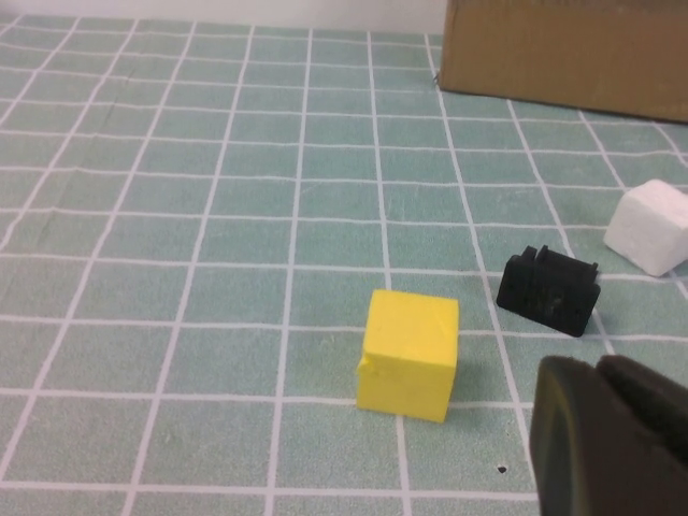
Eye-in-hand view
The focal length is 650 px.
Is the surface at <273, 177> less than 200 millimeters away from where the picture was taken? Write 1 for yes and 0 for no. 0
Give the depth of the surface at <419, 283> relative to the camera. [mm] 320 millimeters.
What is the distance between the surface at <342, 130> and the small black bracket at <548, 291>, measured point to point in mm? 196 millimeters.
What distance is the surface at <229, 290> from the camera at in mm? 311 millimeters.
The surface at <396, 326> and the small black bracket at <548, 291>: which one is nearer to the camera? The surface at <396, 326>.
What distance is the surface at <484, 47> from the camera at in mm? 446 millimeters.
